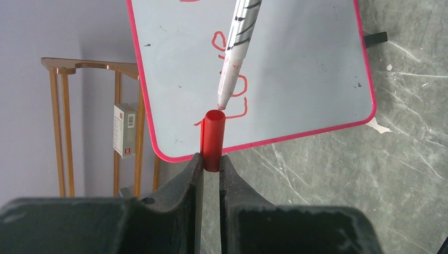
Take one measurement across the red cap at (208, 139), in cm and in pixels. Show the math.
True size ≈ 1.2 cm
Edges: (201, 139), (222, 141)
Apparent size = √((222 - 201)² + (141 - 139)²) = 21 px
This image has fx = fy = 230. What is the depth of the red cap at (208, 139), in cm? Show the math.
Distance from the camera = focal length × true size / apparent size = 230 × 1.2 / 21 = 13.1 cm
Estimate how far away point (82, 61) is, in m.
0.493
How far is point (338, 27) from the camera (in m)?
0.303
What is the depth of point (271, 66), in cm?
28.9
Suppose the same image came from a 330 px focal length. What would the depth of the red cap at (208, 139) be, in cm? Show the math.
Distance from the camera = focal length × true size / apparent size = 330 × 1.2 / 21 = 18.9 cm
